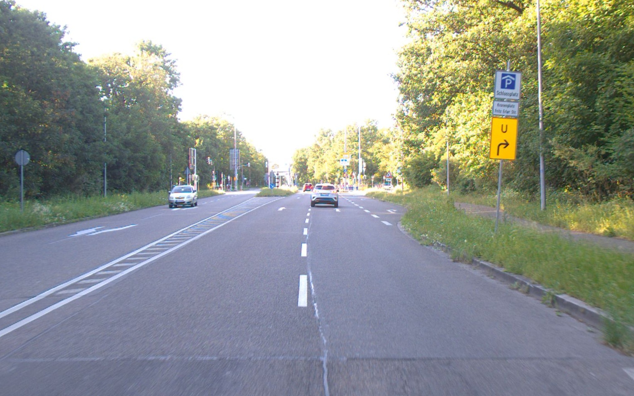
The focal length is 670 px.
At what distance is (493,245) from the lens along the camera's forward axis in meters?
12.9

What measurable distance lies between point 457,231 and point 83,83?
144 ft

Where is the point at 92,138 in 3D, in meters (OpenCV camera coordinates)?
(-17.70, -4.50, 53.97)

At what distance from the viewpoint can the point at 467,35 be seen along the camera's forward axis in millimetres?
32555

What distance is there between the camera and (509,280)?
36.3 ft

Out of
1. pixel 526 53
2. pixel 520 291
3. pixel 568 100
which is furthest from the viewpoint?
pixel 526 53

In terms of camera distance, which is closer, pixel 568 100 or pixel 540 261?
pixel 540 261

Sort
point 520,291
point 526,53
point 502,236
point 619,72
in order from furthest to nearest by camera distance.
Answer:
point 526,53 > point 619,72 > point 502,236 > point 520,291

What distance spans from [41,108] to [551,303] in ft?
129

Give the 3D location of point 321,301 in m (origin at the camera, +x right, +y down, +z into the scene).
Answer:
(0.07, 1.27, 8.73)

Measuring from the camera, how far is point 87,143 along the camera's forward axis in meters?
55.2

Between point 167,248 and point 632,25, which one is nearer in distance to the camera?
point 167,248

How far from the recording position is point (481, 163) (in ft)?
151

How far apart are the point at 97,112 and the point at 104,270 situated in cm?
4529

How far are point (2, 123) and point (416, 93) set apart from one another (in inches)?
932

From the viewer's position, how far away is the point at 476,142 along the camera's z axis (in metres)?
46.4

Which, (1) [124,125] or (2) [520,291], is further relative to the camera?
(1) [124,125]

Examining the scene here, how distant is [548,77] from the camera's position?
26.8 metres

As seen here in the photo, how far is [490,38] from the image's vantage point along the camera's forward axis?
3154 centimetres

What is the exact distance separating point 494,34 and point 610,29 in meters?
8.98

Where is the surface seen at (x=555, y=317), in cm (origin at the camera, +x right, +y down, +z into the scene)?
(284, 136, 790)

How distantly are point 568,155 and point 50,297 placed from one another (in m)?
18.1

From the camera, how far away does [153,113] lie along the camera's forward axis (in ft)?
265
